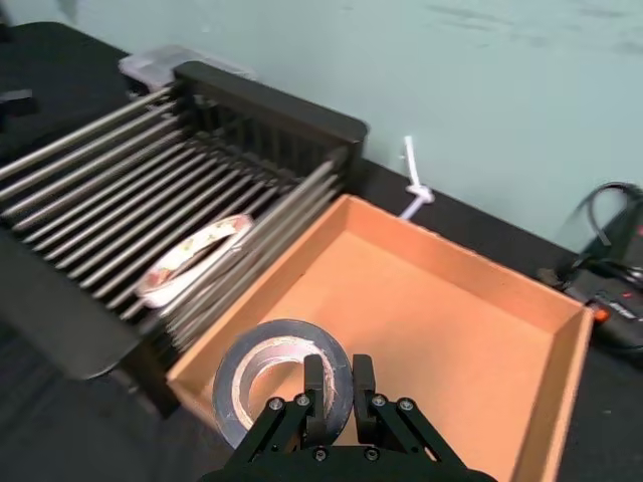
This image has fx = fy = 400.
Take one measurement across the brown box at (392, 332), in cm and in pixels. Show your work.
Physical span ≈ 21.8 cm
Endpoints: (236, 302), (581, 369)
Apparent span = √((581 - 236)² + (369 - 302)²) = 351 px
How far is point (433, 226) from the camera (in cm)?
37.2
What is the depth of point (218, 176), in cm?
40.2
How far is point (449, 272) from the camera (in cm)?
32.0
